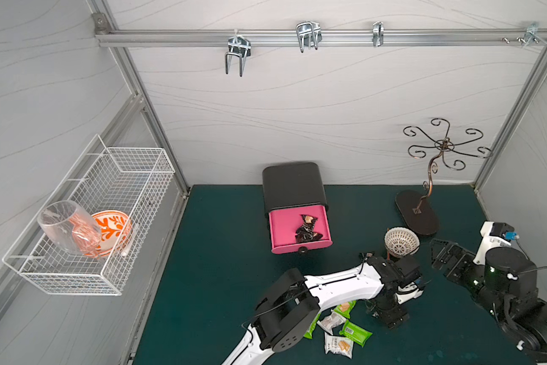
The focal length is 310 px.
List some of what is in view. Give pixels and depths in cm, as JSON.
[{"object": "orange patterned bowl", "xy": [115, 227], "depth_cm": 68.7}, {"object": "white wire basket", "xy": [106, 206], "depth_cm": 75.5}, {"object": "black metal jewelry stand", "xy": [423, 222], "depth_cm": 111.0}, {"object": "white cookie packet bottom", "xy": [338, 345], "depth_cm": 82.7}, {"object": "white cookie packet", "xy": [334, 320], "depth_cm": 87.5}]
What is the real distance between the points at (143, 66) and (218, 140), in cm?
30.5
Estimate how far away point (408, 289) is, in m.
0.787
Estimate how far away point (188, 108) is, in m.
1.003
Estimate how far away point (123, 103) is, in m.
0.909
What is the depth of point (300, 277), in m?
0.557
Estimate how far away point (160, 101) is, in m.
0.989
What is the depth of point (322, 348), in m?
0.834
